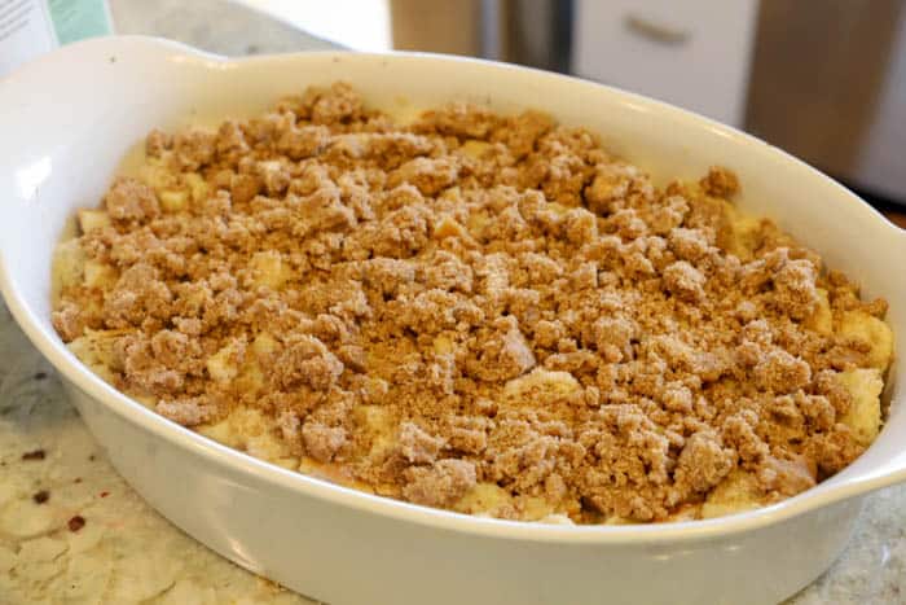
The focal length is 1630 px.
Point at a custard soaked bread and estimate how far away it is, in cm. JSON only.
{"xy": [474, 318], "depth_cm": 56.2}
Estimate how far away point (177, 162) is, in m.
0.642
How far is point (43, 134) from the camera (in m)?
0.610
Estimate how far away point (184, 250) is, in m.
0.602
